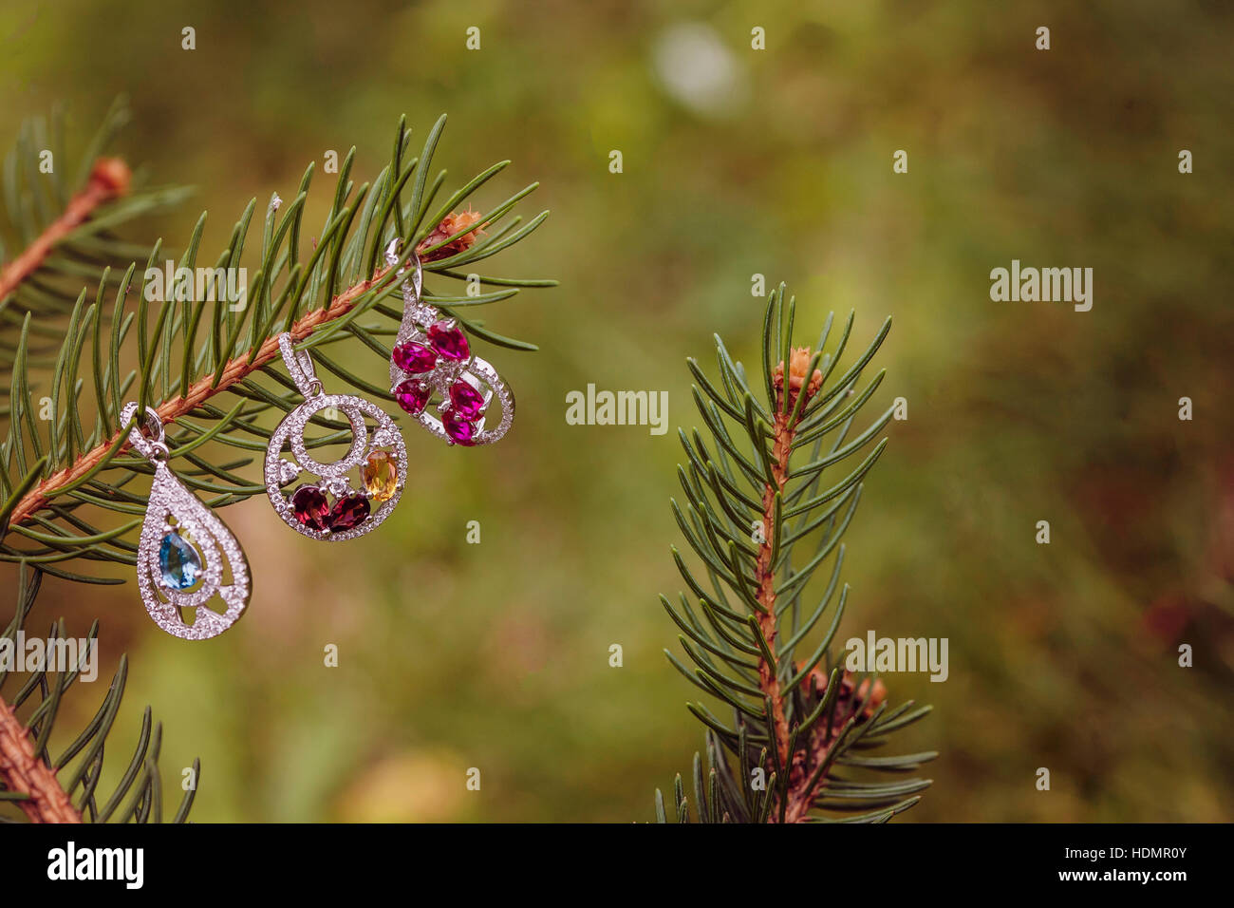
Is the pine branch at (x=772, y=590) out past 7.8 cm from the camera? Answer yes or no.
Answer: yes
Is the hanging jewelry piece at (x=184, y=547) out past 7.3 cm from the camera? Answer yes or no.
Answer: yes
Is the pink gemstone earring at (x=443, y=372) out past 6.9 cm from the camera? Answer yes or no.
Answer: yes
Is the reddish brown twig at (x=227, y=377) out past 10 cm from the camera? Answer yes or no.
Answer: yes
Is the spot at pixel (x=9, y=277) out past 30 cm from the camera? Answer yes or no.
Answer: no
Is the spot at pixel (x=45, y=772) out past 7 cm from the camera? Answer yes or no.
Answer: yes
